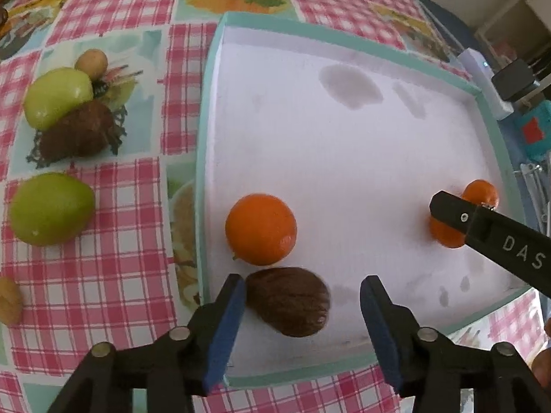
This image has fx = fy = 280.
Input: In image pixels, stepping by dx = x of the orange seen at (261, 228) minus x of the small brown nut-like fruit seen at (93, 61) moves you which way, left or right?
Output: Right
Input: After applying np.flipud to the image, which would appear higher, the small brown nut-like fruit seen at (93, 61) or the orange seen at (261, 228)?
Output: The orange
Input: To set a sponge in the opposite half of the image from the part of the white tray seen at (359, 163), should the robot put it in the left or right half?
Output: Left
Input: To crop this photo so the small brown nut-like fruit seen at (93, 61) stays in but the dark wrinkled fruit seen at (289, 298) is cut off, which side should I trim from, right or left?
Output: Right
